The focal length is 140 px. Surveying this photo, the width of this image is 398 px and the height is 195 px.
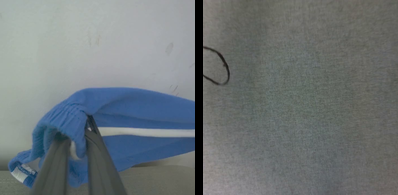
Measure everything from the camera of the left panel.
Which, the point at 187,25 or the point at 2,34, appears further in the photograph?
the point at 187,25

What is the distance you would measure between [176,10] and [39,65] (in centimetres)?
15.7

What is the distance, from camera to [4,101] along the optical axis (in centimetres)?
18.9

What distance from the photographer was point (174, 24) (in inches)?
6.02

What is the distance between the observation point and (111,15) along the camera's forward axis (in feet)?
0.441

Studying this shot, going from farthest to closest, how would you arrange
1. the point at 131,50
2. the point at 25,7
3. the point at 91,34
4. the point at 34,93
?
the point at 34,93, the point at 131,50, the point at 91,34, the point at 25,7

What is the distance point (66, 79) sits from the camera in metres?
0.180

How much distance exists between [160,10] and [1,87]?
20.5cm

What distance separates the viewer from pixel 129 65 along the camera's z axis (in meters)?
0.181

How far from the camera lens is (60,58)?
0.157 m

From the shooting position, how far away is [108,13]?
0.435ft

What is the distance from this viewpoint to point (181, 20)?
151 mm

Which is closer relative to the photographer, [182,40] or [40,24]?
[40,24]

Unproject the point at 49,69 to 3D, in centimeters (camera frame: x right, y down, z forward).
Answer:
(-5.9, -3.4, 16.4)

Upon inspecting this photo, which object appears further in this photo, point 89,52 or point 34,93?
point 34,93

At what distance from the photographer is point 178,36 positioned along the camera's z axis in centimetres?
16.4

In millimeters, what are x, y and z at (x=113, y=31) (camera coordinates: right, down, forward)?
(17, -69, 146)

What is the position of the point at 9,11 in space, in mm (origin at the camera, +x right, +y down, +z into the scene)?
(-79, -78, 114)

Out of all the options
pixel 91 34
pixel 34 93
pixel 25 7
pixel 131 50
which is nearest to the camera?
pixel 25 7

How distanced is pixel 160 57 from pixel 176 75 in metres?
0.047

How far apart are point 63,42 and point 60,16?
26mm

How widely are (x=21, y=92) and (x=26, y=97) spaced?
0.035ft
